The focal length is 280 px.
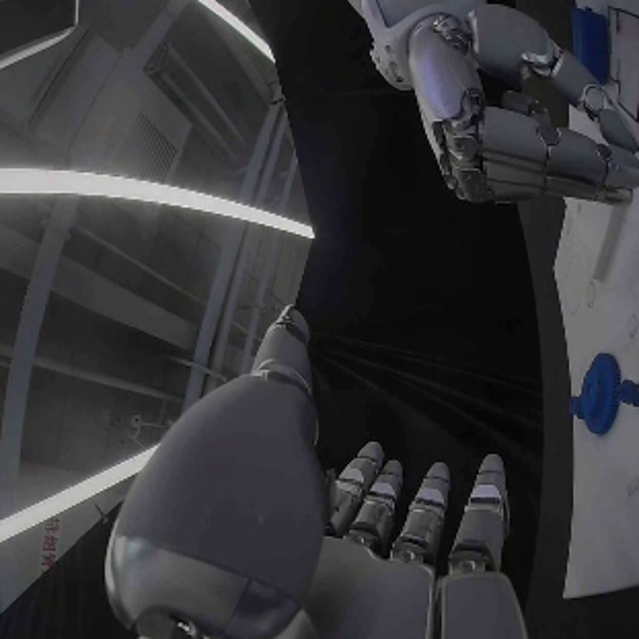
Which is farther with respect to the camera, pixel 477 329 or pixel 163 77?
pixel 163 77

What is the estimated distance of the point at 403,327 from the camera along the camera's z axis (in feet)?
4.324

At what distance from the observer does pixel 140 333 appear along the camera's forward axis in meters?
2.188

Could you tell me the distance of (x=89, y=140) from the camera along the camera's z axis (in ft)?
5.751

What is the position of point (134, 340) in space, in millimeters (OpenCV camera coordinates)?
(-1646, 104, 2147)

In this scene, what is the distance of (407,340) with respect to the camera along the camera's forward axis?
1284 mm

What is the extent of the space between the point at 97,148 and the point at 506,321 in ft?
9.972

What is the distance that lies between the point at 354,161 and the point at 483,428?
1205 mm

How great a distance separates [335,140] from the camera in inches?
57.90

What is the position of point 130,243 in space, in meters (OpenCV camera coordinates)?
(-1.624, -0.589, 2.076)

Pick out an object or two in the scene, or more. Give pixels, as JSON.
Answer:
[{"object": "gear", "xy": [603, 393]}]

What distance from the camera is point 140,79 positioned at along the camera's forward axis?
2.018 metres

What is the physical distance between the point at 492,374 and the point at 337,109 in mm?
1262

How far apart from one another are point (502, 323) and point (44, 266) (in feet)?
9.209

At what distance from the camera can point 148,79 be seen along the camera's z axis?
2081mm

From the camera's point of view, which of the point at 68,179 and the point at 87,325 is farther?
the point at 87,325

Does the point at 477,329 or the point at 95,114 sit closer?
the point at 477,329

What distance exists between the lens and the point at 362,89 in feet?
4.015
